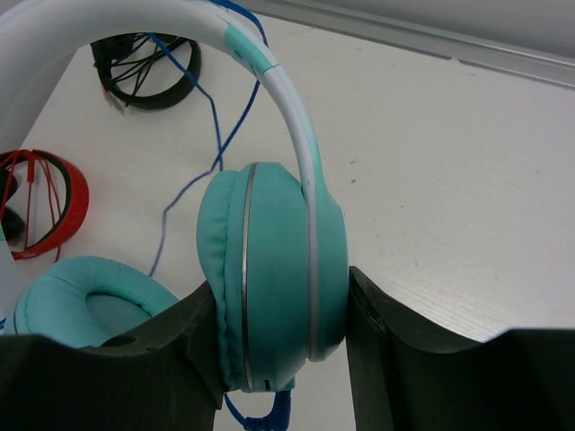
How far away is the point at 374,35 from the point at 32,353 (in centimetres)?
59.1

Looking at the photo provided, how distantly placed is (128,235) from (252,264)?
0.477m

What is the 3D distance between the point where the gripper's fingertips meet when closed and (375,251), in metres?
0.313

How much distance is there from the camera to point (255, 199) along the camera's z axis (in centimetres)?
11.8

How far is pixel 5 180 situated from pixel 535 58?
0.791 metres

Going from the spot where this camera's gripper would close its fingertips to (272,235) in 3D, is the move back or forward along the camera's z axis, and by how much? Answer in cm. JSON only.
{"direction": "back", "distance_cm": 3.6}

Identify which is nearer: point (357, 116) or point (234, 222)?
point (234, 222)

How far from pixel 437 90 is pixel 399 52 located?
0.081 metres

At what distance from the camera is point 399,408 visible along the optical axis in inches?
2.66

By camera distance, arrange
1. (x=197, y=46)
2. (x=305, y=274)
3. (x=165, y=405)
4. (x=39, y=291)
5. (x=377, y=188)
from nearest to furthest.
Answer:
(x=165, y=405) → (x=305, y=274) → (x=39, y=291) → (x=377, y=188) → (x=197, y=46)

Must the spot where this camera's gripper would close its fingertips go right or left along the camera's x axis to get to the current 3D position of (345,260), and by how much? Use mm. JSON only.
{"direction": "right", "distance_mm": 20}

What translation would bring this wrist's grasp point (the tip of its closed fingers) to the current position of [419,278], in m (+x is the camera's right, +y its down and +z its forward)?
(0.155, 0.050, 0.275)

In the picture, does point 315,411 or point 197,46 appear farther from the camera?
point 197,46

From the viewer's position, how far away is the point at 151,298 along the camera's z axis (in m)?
0.178

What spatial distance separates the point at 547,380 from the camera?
33 mm

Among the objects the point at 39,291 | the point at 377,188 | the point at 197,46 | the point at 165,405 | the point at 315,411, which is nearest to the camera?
the point at 165,405

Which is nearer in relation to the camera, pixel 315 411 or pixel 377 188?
pixel 315 411

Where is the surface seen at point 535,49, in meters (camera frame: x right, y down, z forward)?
(0.329, -0.227, 0.471)

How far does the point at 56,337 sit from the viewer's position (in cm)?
13.4

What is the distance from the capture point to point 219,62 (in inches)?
22.12

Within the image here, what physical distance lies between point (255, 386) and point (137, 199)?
1.581ft

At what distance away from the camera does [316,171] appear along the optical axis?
4.93 inches

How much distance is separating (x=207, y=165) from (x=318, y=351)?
17.45 inches

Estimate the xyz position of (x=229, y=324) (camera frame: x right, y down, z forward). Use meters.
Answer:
(-0.019, 0.033, 0.108)

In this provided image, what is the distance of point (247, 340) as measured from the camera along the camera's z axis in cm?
10.8

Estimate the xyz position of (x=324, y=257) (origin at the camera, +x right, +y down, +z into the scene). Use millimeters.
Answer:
(11, 13, 115)

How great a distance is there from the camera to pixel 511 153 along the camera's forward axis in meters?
0.434
